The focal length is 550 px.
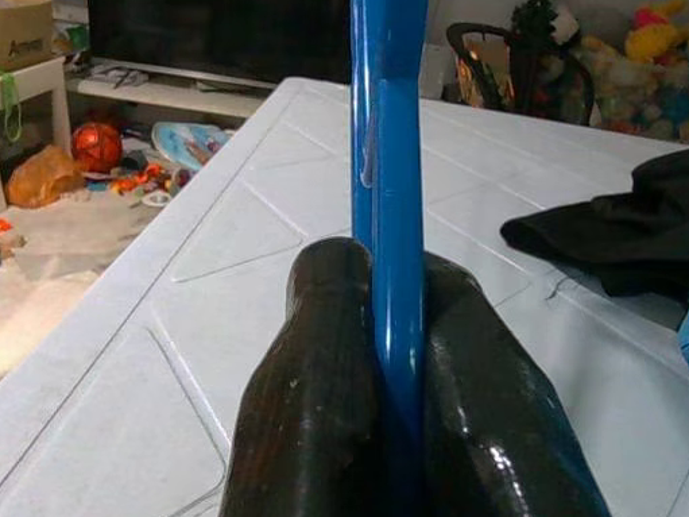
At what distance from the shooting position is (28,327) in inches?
50.44

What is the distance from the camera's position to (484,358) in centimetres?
6.4

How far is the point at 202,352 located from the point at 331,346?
0.189 meters

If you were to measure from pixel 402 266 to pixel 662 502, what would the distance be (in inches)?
7.88

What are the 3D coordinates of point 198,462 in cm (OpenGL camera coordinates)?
(-5.0, -7.0, -19.2)

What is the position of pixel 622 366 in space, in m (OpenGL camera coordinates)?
(0.141, -0.055, -0.279)

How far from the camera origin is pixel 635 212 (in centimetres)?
39.6

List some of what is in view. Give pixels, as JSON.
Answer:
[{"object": "blue hanger", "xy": [386, 112]}]

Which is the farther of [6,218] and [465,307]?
[6,218]

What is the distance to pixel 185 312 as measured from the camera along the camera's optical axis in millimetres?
261

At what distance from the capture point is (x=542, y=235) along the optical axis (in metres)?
0.371

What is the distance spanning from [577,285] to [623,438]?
5.08 inches

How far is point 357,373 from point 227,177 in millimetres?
368

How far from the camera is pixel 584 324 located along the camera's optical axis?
308 mm

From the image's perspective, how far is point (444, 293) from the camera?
0.074m

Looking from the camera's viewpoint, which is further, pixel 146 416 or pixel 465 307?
pixel 146 416

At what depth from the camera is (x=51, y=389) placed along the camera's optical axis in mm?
208

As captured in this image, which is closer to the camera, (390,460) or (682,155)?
(390,460)
